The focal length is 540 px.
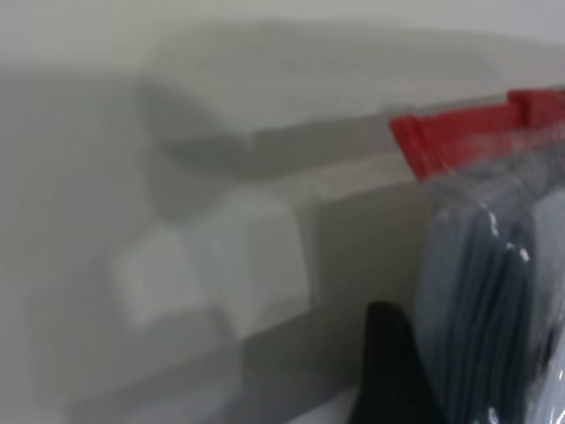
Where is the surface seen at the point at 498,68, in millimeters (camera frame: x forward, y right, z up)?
(171, 66, 47)

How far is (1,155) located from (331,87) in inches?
2.92

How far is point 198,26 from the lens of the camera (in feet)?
0.368

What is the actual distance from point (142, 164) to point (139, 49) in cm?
2.2

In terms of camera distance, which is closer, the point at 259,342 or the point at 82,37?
the point at 82,37

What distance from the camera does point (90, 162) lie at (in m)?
0.101

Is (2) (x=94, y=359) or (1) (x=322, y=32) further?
(1) (x=322, y=32)

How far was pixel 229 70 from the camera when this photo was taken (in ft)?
0.382

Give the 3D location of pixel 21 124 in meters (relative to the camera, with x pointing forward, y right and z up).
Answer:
(0.095, -0.046, 0.016)

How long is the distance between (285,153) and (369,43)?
0.039 meters

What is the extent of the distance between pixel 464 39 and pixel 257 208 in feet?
0.288

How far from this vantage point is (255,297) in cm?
12.2

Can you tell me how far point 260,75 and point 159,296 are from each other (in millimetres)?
53

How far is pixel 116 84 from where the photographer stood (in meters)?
0.103

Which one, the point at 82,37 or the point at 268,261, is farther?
the point at 268,261

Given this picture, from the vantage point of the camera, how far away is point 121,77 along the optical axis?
0.341ft

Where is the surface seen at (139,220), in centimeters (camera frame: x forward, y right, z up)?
(10.7, -2.9, 0.0)

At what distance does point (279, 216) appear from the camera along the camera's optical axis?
0.412ft

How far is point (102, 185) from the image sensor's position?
0.337 feet

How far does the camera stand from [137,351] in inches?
4.25
